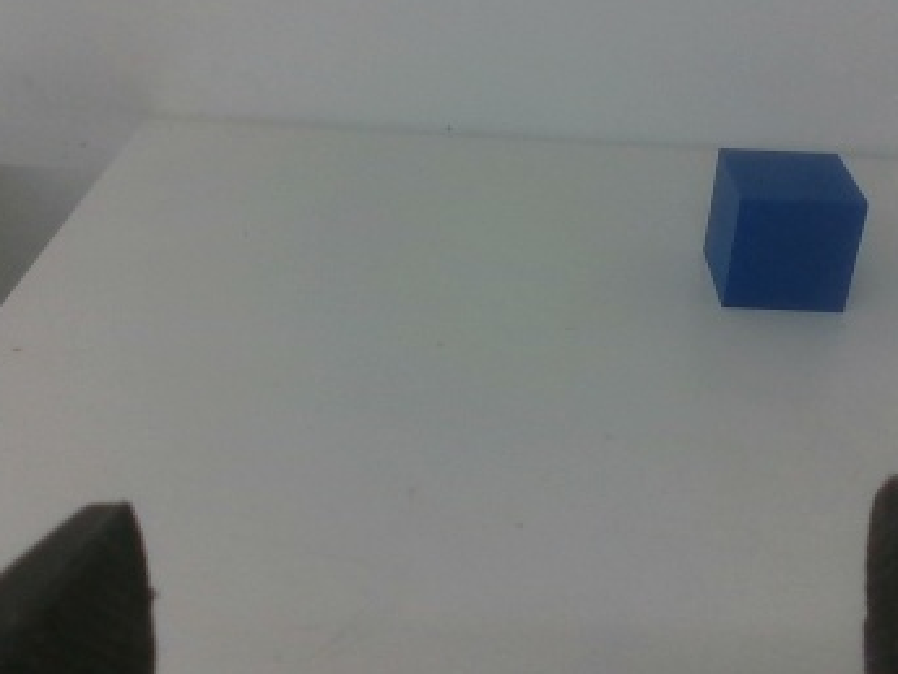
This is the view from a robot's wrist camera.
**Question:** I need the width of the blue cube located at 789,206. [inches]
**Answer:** 2.4 inches

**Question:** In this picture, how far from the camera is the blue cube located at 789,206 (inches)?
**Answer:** 18.2 inches

